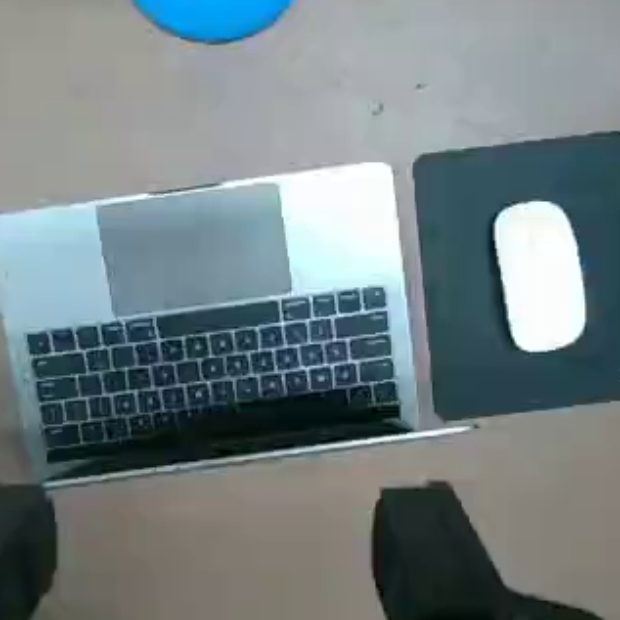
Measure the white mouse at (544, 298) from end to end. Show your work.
Real size ≈ 11.1 cm
Edge pixels: (529, 203), (553, 350)
Size in pixels = √((553 - 529)² + (350 - 203)²) = 149 px
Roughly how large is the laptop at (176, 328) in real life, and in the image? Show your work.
Real size ≈ 30.6 cm
Edge pixels: (8, 351), (405, 297)
Size in pixels = √((405 - 8)² + (351 - 297)²) = 401 px
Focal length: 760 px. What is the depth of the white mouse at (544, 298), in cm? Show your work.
Distance from the camera = focal length · real size / size in pixels = 760 · 11.1 / 149 = 56.6 cm
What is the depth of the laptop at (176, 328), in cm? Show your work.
Distance from the camera = focal length · real size / size in pixels = 760 · 30.6 / 401 = 58.0 cm
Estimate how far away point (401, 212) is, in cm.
56.8
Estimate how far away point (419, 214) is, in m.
0.569
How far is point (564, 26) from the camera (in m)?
0.550
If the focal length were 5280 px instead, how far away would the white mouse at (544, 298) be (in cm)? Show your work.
Distance from the camera = focal length · real size / size in pixels = 5280 · 11.1 / 149 = 393.3 cm
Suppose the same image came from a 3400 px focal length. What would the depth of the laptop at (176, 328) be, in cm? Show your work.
Distance from the camera = focal length · real size / size in pixels = 3400 · 30.6 / 401 = 259.5 cm
